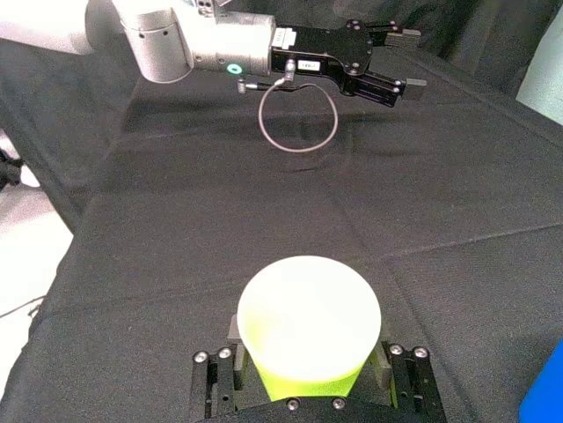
is the spot at pixel [544, 122] nearer to camera compared to the yellow-green cup located at [309, 321]
no
is the spot at pixel [149, 247] nearer to camera compared to the spot at pixel [120, 85]
yes
is the spot at pixel [29, 246] nearer to camera compared to the spot at pixel [312, 286]
no
is the spot at pixel [310, 109] nearer to camera compared to the spot at pixel [231, 44]
no
How far does the yellow-green cup located at [309, 321] sit from the spot at pixel [231, 44]? Answer in centimetres. Digits only.
26.8
